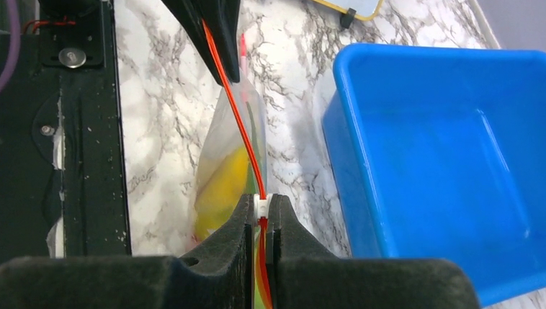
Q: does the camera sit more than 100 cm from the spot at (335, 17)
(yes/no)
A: No.
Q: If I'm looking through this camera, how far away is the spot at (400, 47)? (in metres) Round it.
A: 0.39 m.
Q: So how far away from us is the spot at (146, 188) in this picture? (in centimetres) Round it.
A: 38 cm.
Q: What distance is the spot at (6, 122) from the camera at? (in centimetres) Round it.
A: 36 cm.
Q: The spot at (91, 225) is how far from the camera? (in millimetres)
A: 348 mm.
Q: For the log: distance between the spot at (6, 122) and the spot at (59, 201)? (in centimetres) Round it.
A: 11 cm.
